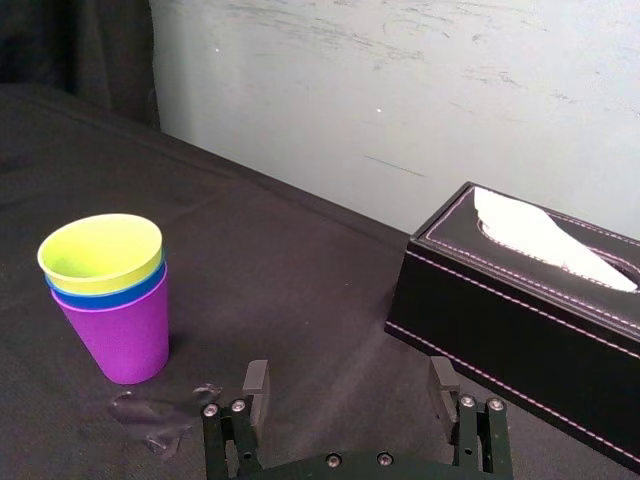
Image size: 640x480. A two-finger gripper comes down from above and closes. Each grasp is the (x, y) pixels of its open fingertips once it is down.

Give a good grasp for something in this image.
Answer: [[32, 303], [183, 263]]

